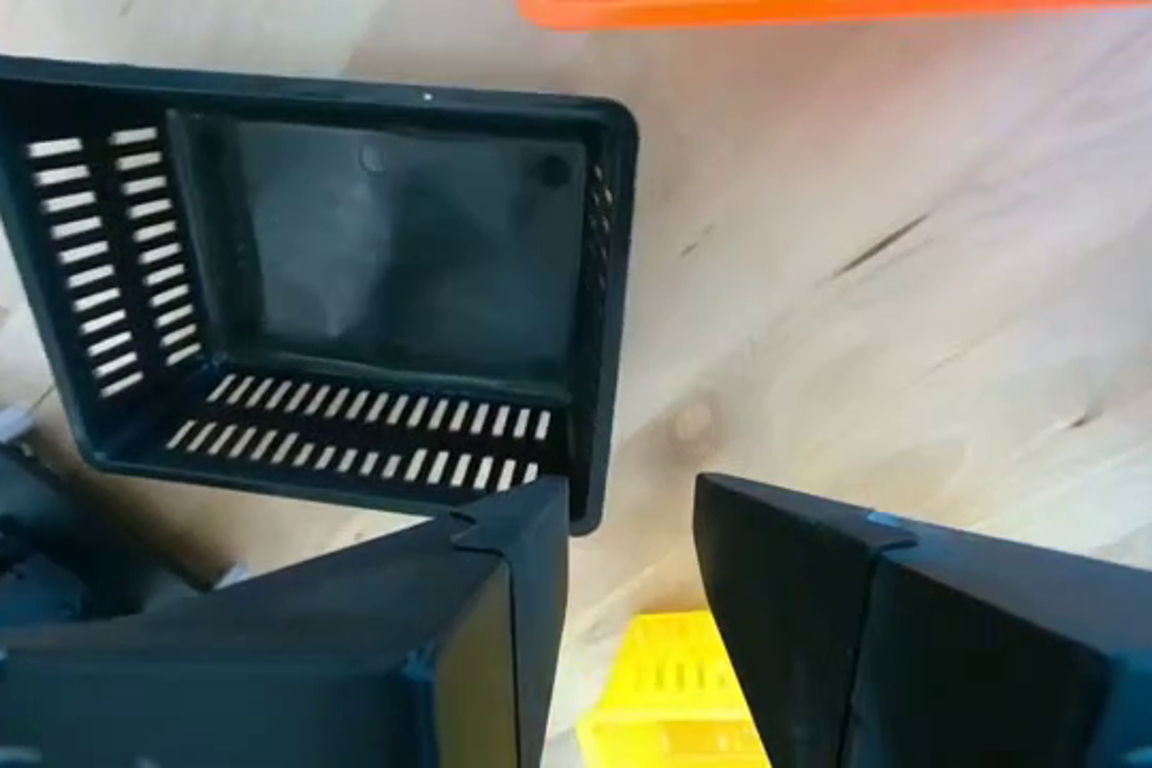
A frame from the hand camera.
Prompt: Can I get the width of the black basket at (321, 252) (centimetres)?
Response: 15.9 cm

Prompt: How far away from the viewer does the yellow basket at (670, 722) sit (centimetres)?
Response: 22.2 cm

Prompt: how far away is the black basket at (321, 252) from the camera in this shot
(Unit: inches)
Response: 8.8 in

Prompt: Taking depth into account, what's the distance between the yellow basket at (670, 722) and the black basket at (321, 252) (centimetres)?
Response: 18.9 cm

